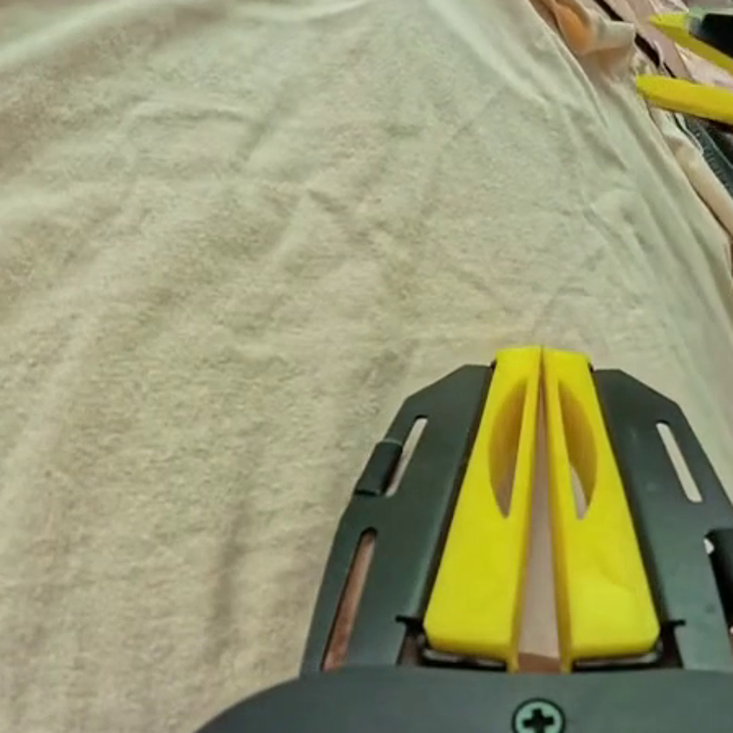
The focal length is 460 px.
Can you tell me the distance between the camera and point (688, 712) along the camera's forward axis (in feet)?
0.118

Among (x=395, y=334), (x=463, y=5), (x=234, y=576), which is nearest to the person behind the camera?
(x=234, y=576)

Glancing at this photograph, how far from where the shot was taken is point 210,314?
13.5 centimetres

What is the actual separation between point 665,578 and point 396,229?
15.5 centimetres

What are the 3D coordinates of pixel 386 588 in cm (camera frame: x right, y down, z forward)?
(0.1, 3.5, 7.0)

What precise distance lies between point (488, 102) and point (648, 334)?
7.13 inches

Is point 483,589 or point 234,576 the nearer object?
point 483,589

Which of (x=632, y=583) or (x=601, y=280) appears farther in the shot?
(x=601, y=280)

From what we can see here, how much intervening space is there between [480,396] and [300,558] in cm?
6.8

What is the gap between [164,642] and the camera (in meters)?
0.101

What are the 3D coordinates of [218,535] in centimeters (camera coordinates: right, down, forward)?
(-4.1, 4.2, 11.7)

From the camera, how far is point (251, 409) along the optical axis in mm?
132

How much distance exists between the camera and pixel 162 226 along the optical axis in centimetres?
13.4

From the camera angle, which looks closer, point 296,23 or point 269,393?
point 269,393

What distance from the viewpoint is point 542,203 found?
0.242m

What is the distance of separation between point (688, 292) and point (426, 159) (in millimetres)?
280

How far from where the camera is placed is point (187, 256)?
0.136 metres

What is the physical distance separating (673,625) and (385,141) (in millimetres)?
200

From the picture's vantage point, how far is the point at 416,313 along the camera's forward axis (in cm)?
17.3

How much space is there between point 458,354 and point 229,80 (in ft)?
0.452

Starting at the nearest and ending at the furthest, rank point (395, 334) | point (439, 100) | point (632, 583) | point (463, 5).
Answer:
point (632, 583), point (395, 334), point (439, 100), point (463, 5)

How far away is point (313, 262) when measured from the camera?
157mm

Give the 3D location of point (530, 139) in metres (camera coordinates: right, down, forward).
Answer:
(0.094, -0.144, 0.257)
